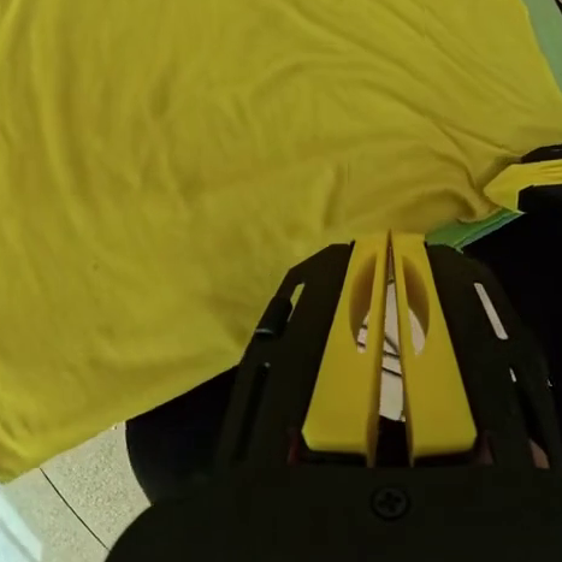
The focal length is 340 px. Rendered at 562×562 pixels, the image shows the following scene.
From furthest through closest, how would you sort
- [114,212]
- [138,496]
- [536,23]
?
[138,496]
[536,23]
[114,212]

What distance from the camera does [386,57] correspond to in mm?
365

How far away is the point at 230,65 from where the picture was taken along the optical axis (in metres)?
0.308

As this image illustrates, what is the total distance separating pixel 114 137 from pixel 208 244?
12.9cm

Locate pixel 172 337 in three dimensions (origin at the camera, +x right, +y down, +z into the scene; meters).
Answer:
(-0.095, 0.048, 0.294)

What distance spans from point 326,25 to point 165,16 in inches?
7.44

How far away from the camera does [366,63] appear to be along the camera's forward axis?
1.170ft

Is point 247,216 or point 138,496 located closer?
point 247,216

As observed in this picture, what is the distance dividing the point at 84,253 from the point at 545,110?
82.1 cm

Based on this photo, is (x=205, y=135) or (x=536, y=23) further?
(x=536, y=23)

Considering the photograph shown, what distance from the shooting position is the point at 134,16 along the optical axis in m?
0.273

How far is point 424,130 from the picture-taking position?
381mm

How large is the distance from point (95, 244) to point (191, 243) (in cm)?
8.5

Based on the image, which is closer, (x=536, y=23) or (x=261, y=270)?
(x=261, y=270)

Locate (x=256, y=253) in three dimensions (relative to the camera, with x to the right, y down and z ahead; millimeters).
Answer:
(-23, -25, 317)

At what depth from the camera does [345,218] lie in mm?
350

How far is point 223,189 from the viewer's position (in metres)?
0.308

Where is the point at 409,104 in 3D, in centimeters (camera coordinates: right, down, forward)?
(15.5, -22.8, 37.6)

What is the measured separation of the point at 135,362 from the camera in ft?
0.940

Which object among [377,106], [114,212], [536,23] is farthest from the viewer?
[536,23]

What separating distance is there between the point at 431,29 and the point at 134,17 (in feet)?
1.374

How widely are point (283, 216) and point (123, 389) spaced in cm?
21.4

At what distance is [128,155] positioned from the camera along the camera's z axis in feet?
0.927
